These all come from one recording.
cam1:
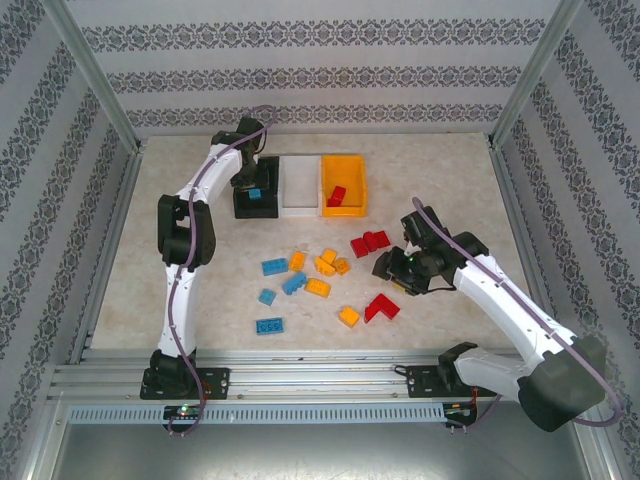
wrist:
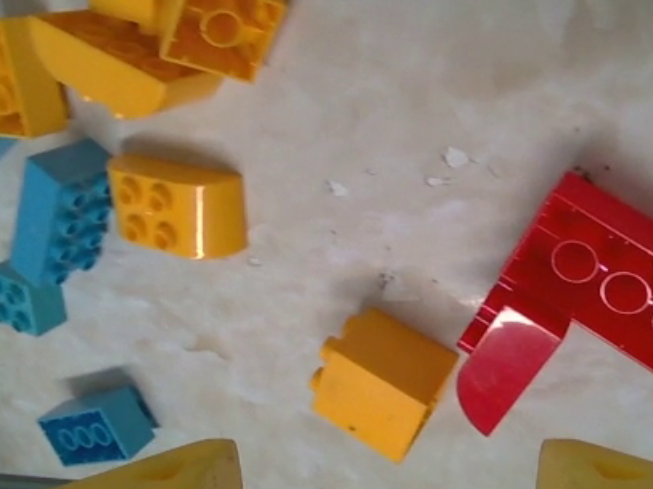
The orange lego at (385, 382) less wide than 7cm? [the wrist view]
Yes.
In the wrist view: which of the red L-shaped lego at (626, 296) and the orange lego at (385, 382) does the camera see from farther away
The orange lego is farther.
